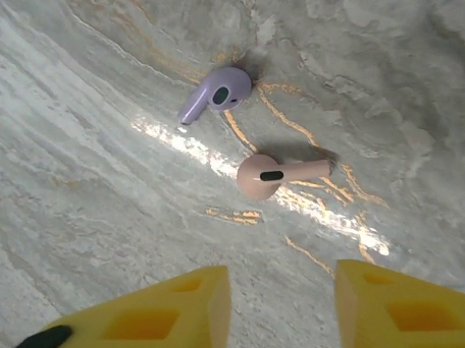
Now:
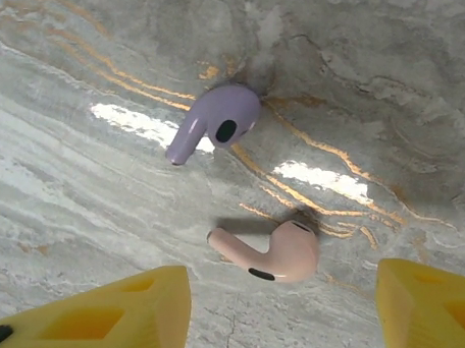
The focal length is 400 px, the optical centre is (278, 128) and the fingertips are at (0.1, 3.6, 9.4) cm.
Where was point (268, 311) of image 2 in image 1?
[236, 266]
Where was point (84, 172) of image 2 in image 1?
[115, 124]
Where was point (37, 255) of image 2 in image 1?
[65, 190]
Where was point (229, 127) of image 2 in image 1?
[223, 93]
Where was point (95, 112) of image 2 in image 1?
[133, 77]
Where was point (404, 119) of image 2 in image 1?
[356, 111]
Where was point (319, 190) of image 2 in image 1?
[288, 162]
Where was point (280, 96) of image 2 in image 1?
[267, 81]
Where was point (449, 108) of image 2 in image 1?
[390, 107]
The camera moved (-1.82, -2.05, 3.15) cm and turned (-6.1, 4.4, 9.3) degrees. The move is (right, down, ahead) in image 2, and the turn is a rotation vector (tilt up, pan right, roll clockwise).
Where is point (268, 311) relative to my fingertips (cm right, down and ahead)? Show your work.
Match in image 1: (236, 266)
Lens distortion: small
With the camera's turn undone = (236, 266) rotated by (6.1, -4.4, -9.3) degrees = (226, 228)
Shift in y = 228 − 311 = -83 px
Pixels from centre = 228 − 128 = 100 px
Depth = (focal length × move down − pixels from centre × move ahead) ÷ shift = (400 × (-2.05) − 100 × 3.15) ÷ (-83) = (-820 − 315) ÷ (-83) = -1135 ÷ (-83) = 13.7 cm
Right of the camera = (x − centre x) × depth ÷ focal length = (268 − 278) × 13.7 ÷ 400 = -0.3 cm
Down from the camera = (y − centre y) × depth ÷ focal length = (311 − 128) × 13.7 ÷ 400 = 6.3 cm
Offset = (right, down, depth) − fingertips = (-0.3, 6.3, 13.7) − (0.1, 3.6, 9.4) = (-0.4, 2.7, 4.3) cm
Would closing now pinch that exact spot? no
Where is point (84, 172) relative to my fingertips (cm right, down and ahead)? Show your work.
Match in image 1: (115, 124)
Lens distortion: small
With the camera's turn undone = (115, 124) rotated by (6.1, -4.4, -9.3) degrees = (76, 111)
Shift in y = 111 − 172 = -61 px
Pixels from centre = 111 − 128 = -17 px
Depth = (focal length × move down − pixels from centre × move ahead) ÷ shift = (400 × (-2.05) − (-17) × 3.15) ÷ (-61) = (-820 − (-53.55)) ÷ (-61) = -766.45 ÷ (-61) = 12.6 cm
Right of the camera = (x − centre x) × depth ÷ focal length = (84 − 278) × 12.6 ÷ 400 = -6.1 cm
Down from the camera = (y − centre y) × depth ÷ focal length = (172 − 128) × 12.6 ÷ 400 = 1.4 cm
Offset = (right, down, depth) − fingertips = (-6.1, 1.4, 12.6) − (0.1, 3.6, 9.4) = (-6.2, -2.2, 3.2) cm
Would closing now pinch that exact spot? no
